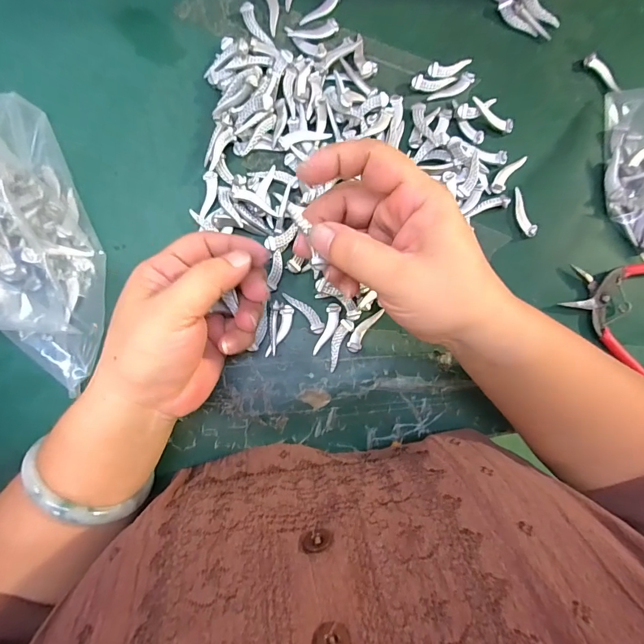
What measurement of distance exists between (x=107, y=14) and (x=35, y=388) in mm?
283

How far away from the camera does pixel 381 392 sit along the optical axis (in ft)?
0.940

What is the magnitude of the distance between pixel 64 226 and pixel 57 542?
0.643 ft

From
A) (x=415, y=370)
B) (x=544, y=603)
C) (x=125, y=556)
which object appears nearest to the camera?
(x=544, y=603)

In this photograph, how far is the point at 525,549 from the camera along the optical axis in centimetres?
16.9

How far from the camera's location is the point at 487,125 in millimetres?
303

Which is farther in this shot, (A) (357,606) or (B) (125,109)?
(B) (125,109)

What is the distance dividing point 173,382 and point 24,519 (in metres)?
0.106

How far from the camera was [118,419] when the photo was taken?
0.201 m

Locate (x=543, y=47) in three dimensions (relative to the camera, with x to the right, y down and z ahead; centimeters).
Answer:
(17.8, -22.1, 31.8)

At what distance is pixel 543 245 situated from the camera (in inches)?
12.01

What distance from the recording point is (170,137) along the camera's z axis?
0.962 feet

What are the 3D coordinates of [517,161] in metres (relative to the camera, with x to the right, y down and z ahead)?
(0.152, -0.124, 0.306)

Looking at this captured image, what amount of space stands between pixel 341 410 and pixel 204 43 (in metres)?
0.295

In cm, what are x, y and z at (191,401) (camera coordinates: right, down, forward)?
(-7.5, 4.6, 22.5)

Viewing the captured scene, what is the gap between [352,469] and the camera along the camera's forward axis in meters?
0.225

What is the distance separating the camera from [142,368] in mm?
194

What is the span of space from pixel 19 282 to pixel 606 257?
0.426 m

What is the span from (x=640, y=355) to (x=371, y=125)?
271 mm

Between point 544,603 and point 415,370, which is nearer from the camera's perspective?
point 544,603

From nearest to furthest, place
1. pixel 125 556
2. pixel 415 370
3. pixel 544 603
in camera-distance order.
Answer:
pixel 544 603 < pixel 125 556 < pixel 415 370

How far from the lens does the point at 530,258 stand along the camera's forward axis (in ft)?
1.000
